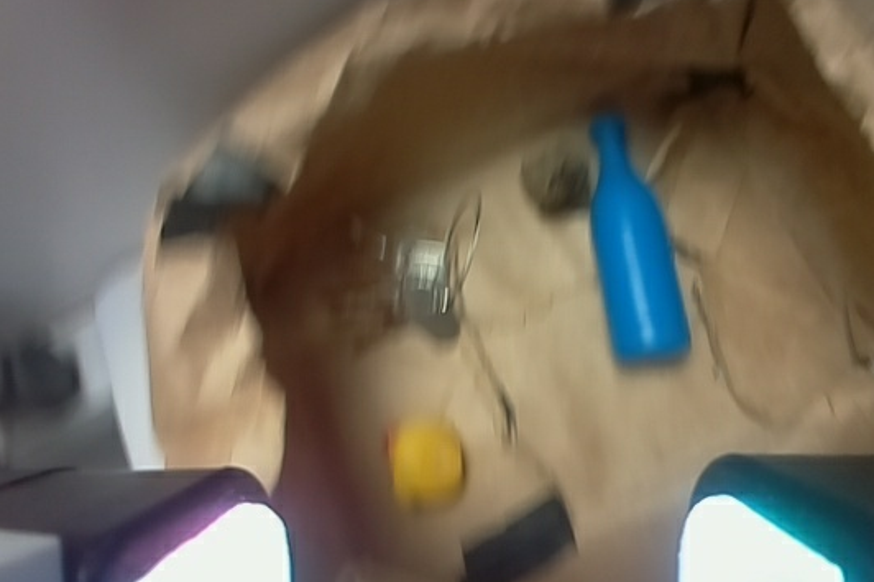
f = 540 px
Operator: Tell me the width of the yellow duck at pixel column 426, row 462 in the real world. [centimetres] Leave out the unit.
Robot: 3.0
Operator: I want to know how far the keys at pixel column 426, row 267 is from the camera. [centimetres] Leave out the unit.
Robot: 25.1
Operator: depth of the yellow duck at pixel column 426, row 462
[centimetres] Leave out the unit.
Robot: 21.8
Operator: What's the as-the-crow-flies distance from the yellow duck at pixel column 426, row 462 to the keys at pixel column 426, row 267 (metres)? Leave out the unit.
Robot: 0.088
